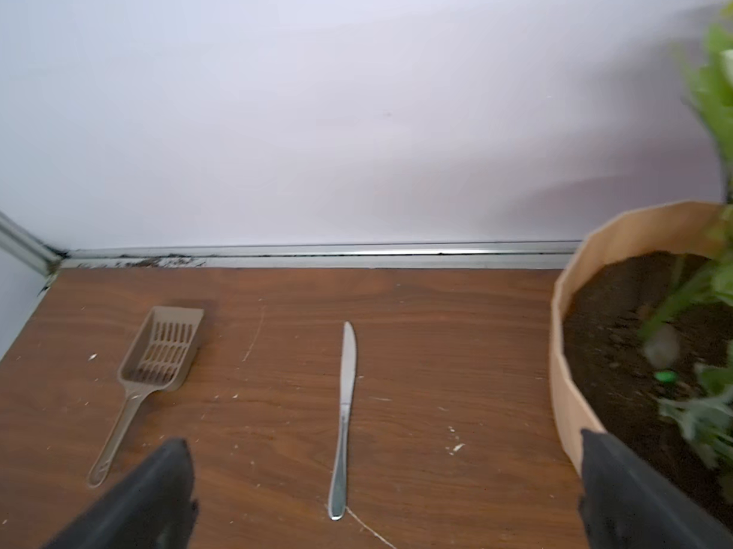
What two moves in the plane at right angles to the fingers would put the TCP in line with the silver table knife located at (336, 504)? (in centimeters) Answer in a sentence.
Before approaching the silver table knife, the arm must first move 3 centimetres to the left and 31 centimetres down.
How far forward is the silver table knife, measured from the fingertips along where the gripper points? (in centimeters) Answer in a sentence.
For the fingertips to be even with the silver table knife, the arm must advance 18 centimetres.
